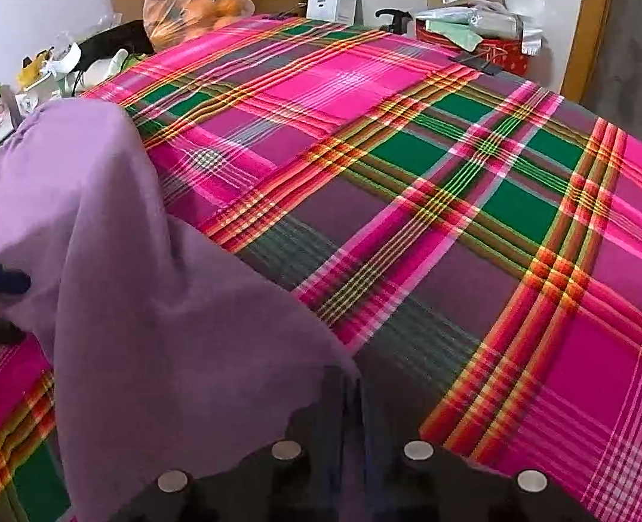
[request] Hey, which is nearer the camera, the point at [223, 78] or the point at [363, 343]?
[reply] The point at [363, 343] is closest.
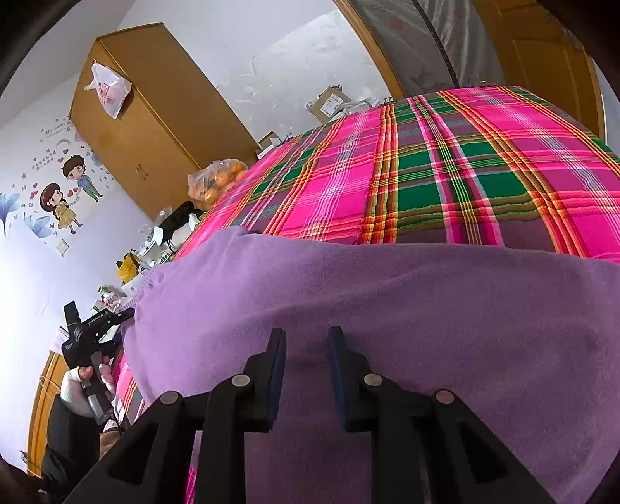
[request] Hey, which is nearer the camera, the point at [183, 350] or the point at [124, 188]?
[reply] The point at [183, 350] is closest.
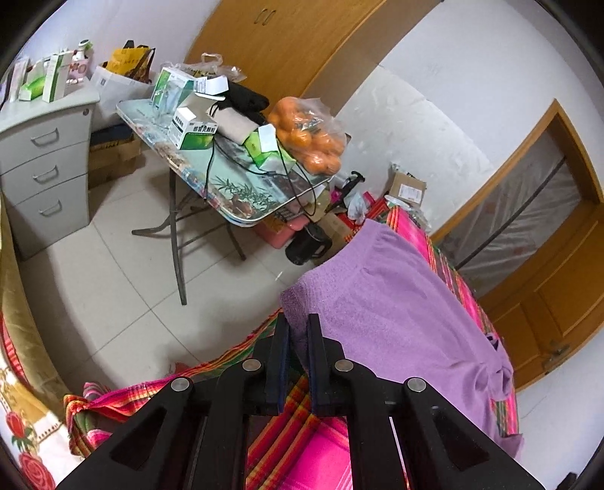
[request] Hey, which is nearer the camera, the point at [239, 212] or the point at [355, 400]?
[reply] The point at [355, 400] is closest.
